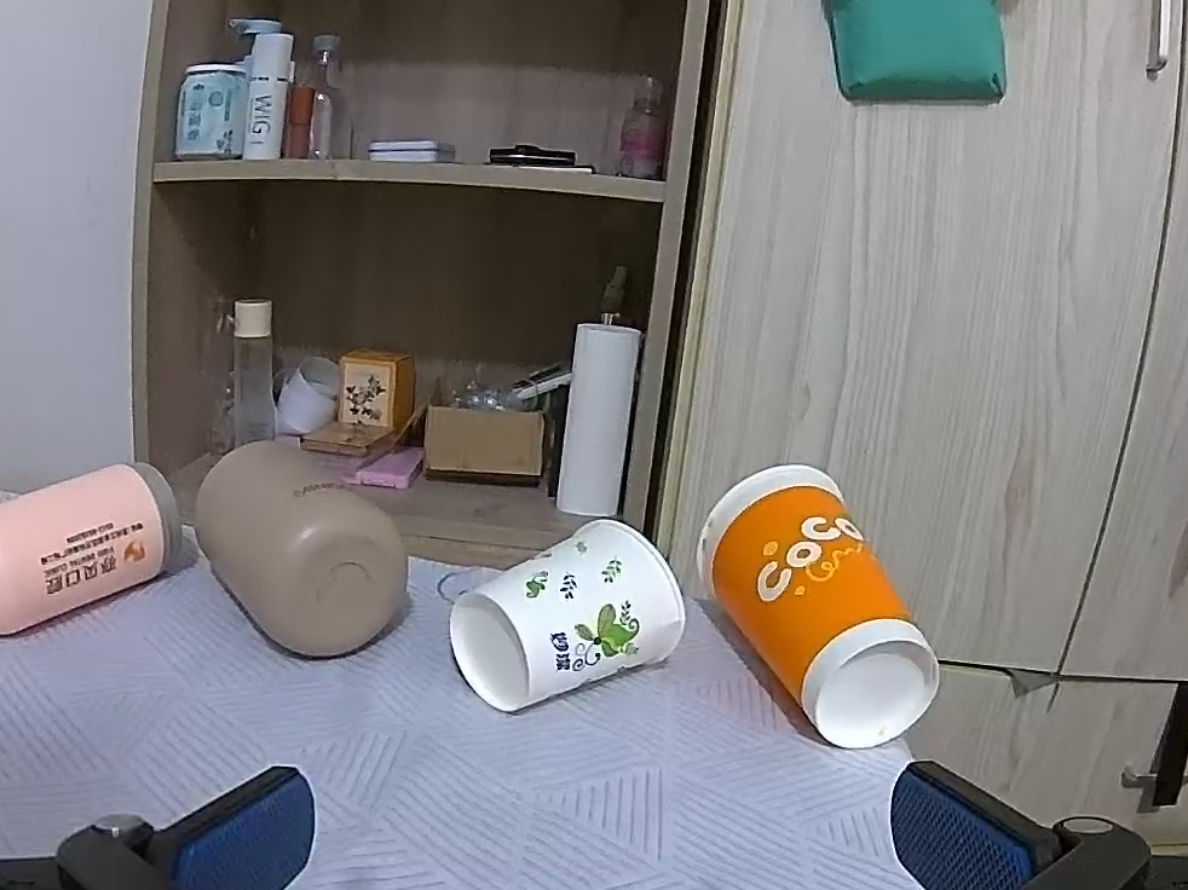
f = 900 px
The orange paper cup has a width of 69 mm.
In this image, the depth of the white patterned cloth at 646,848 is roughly 299 mm.
